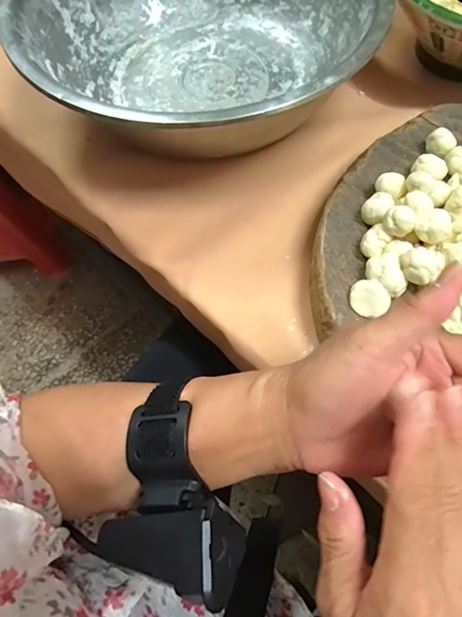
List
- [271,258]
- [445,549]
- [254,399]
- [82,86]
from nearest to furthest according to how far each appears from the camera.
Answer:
[445,549], [254,399], [271,258], [82,86]

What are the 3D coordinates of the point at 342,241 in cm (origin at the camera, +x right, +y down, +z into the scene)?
(8.8, -5.3, 29.4)

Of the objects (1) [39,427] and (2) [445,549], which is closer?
(2) [445,549]

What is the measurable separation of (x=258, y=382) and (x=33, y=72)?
286 mm

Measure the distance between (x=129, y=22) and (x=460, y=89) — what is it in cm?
39.8

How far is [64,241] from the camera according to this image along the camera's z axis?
3.717ft

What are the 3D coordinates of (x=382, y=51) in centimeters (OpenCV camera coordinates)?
(17.5, -29.6, 41.0)

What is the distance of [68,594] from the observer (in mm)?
209

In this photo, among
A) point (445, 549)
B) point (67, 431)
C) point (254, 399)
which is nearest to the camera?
point (445, 549)

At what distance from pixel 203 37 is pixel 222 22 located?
0.118 ft

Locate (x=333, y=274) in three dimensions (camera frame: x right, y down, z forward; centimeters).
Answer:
(7.7, -2.6, 28.5)

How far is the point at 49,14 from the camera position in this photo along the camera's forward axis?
36.9 centimetres

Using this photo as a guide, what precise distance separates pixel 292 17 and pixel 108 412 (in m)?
0.471

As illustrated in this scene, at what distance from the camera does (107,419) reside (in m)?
0.232

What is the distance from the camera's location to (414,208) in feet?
0.869

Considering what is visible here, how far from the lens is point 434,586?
0.153 metres

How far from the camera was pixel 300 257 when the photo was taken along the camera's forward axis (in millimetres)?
335

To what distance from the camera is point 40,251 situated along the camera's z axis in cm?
111.9

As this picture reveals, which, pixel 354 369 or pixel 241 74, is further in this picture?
pixel 241 74

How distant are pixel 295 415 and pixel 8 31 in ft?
1.224

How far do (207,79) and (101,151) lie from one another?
150 millimetres

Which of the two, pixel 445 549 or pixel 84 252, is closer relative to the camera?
pixel 445 549

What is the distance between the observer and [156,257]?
345 millimetres
